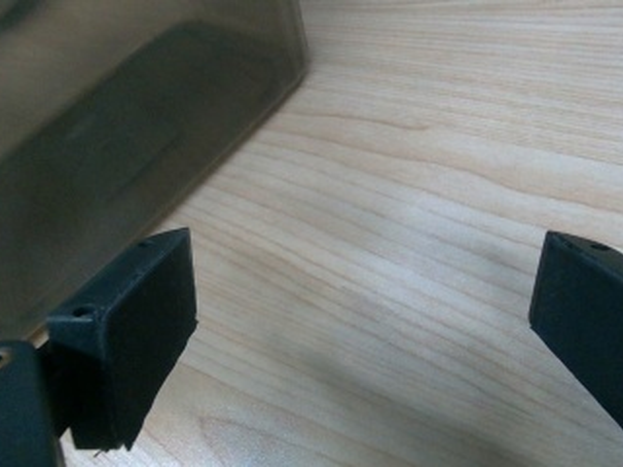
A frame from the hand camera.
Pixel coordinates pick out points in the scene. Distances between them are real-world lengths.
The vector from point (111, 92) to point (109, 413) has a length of 4.3 in.
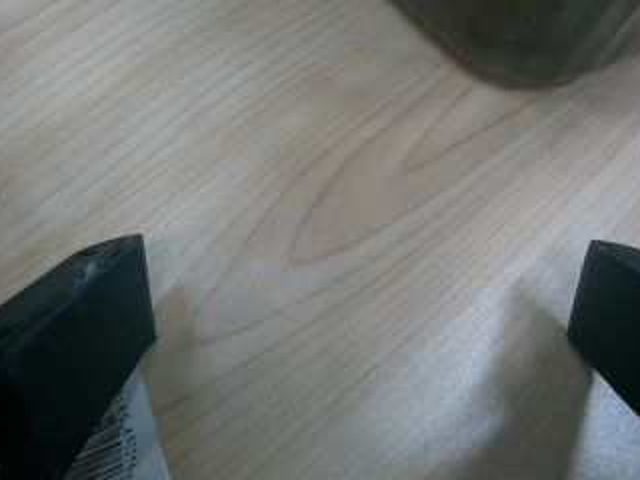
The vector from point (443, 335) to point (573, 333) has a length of 1.1 in.
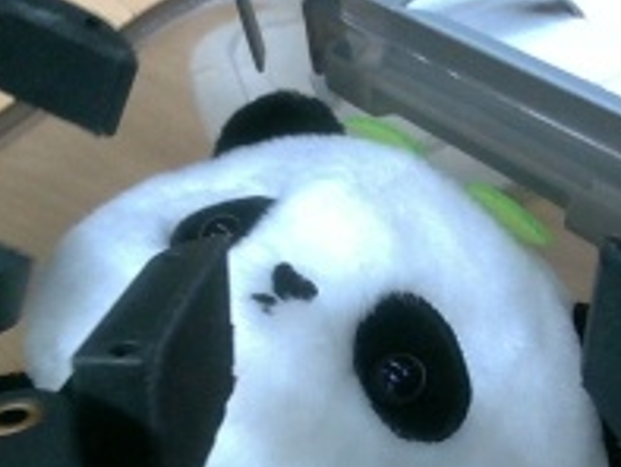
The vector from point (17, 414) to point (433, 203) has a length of 3.6 in.
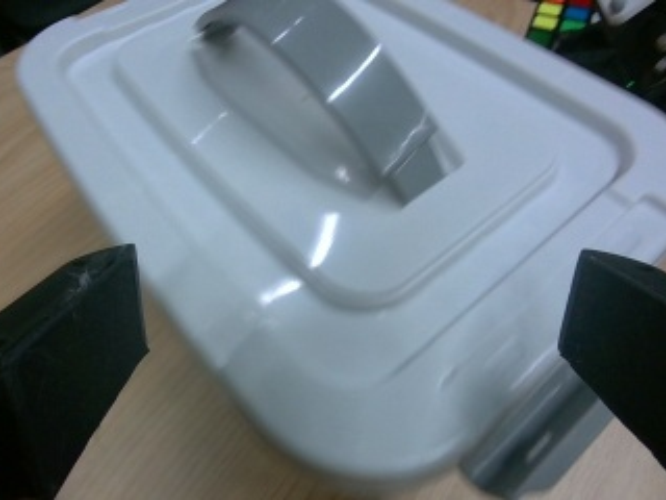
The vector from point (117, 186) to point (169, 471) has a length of 5.9 in.
